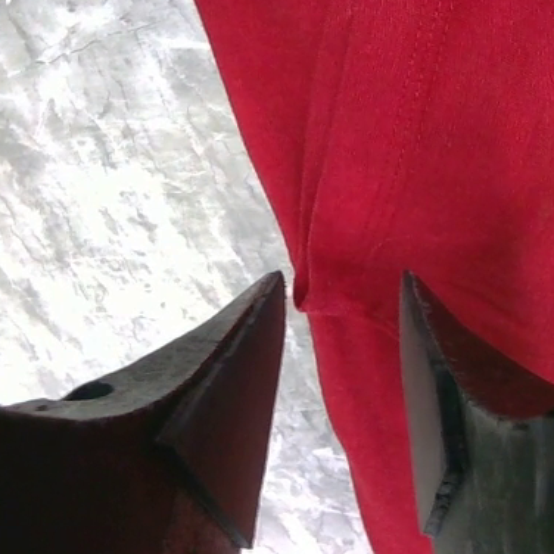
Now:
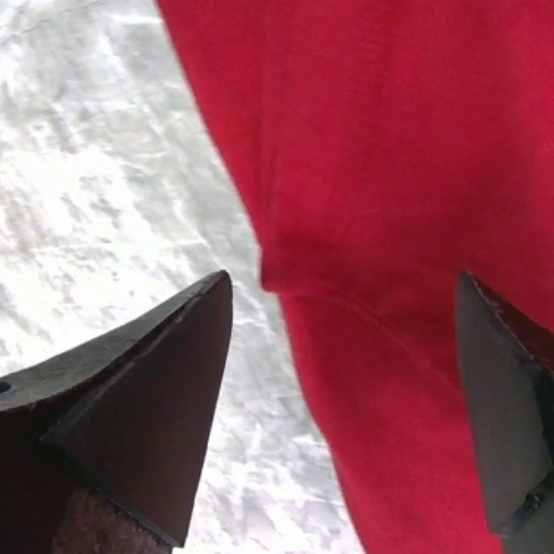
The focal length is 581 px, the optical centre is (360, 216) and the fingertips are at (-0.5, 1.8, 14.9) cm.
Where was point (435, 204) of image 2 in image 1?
[466, 234]
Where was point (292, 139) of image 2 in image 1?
[333, 166]
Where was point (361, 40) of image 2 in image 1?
[407, 78]
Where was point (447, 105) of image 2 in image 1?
[485, 142]
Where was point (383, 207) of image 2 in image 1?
[416, 234]
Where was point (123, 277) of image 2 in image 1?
[155, 289]
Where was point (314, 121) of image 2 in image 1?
[356, 151]
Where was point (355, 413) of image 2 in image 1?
[376, 428]
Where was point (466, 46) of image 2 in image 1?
[508, 88]
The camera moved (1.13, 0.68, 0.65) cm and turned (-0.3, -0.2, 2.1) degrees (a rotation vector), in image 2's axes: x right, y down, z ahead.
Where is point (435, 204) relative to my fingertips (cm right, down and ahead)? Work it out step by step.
In image 1: (466, 234)
Lens distortion: small
Corrected for the turn = (466, 234) rotated by (0.3, 0.2, -2.1) degrees = (469, 227)
Parallax in x = 469 - 435 = 34 px
Pixels from centre = 469 - 360 = 109 px
Depth = (focal length * move right - pixels from centre * move ahead) / parallax = (581 * 1.13 - 109 * 0.65) / 34 = (656.53 - 70.85) / 34 = 585.68 / 34 = 17.2 cm
Right of the camera = (x - centre x) * depth / focal length = (435 - 360) * 17.2 / 581 = 2.2 cm
Down from the camera = (y - centre y) * depth / focal length = (204 - 216) * 17.2 / 581 = -0.4 cm
From the fingertips = (right, down, depth) - fingertips = (2.2, -0.4, 17.2) - (-0.5, 1.8, 14.9) = (2.7, -2.2, 2.3) cm
Between the fingers? no
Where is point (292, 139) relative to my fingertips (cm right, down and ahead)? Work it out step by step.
In image 1: (333, 166)
Lens distortion: small
Corrected for the turn = (333, 166) rotated by (0.3, 0.2, -2.1) degrees = (333, 164)
Parallax in x = 333 - 292 = 41 px
Pixels from centre = 333 - 360 = -27 px
Depth = (focal length * move right - pixels from centre * move ahead) / parallax = (581 * 1.13 - (-27) * 0.65) / 41 = (656.53 - (-17.55)) / 41 = 674.08 / 41 = 16.4 cm
Right of the camera = (x - centre x) * depth / focal length = (292 - 360) * 16.4 / 581 = -1.9 cm
Down from the camera = (y - centre y) * depth / focal length = (139 - 216) * 16.4 / 581 = -2.2 cm
From the fingertips = (right, down, depth) - fingertips = (-1.9, -2.2, 16.4) - (-0.5, 1.8, 14.9) = (-1.4, -4.0, 1.5) cm
Between the fingers? no
